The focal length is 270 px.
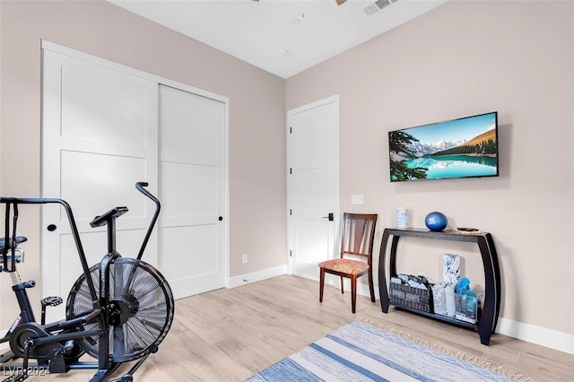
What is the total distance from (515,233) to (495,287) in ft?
1.66

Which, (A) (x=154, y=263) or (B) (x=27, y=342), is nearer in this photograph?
(B) (x=27, y=342)

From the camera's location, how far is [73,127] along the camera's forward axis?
245 centimetres

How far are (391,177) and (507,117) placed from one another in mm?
1083

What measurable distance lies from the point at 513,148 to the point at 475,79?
71 cm

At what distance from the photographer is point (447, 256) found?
252 centimetres

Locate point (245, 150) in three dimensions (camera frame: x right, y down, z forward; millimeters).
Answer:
(-571, -559, 3729)

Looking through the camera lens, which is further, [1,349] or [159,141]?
[159,141]

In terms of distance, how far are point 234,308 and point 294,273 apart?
1.37 metres

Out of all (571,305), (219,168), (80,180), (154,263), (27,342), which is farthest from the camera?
(219,168)

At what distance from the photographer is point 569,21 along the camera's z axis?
2037 millimetres

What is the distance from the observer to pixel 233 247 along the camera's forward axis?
3.57 m

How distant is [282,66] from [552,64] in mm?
2880

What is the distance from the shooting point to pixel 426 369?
1.82 meters

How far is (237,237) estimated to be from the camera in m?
3.62

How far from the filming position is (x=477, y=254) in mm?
2432

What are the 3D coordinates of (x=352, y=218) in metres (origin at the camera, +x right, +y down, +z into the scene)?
(0.79, 0.33, 3.27)

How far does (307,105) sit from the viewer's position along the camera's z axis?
12.8ft

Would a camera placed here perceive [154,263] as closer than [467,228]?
No

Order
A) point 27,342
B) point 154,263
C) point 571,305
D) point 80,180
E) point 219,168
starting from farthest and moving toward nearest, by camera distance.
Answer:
1. point 219,168
2. point 154,263
3. point 80,180
4. point 571,305
5. point 27,342

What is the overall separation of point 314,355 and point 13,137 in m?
2.87

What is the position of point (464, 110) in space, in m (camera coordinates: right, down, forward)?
(1.66, -0.75, 2.54)

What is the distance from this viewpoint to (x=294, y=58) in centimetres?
366
